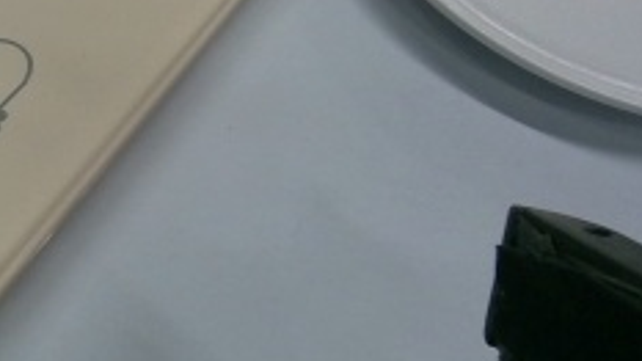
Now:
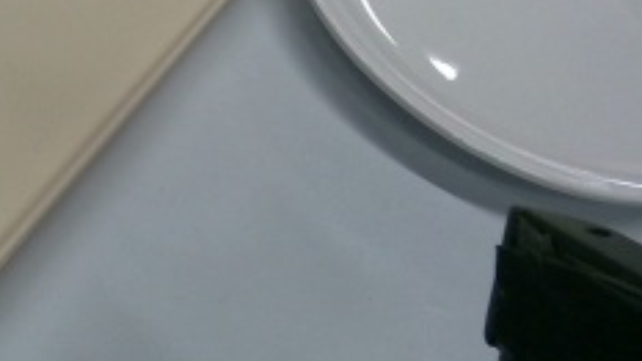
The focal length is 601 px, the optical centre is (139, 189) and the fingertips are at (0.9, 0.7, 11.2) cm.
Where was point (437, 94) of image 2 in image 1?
[517, 27]
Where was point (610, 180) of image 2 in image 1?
out of view
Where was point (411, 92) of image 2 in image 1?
[489, 26]
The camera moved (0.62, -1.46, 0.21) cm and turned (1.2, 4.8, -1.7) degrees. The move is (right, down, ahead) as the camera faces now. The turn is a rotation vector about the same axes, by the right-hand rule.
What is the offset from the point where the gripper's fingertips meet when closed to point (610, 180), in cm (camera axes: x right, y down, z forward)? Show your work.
Match in image 1: out of view, so can't triangulate
Depth ≈ 20.6 cm
Right of the camera ≈ 16.3 cm
Down from the camera ≈ -0.3 cm
From the fingertips = (right, down, depth) - fingertips = (16.3, -0.3, 20.6) - (0.9, 0.7, 11.2) = (15.4, -1.0, 9.4) cm
Would the fingertips close on that exact spot? no
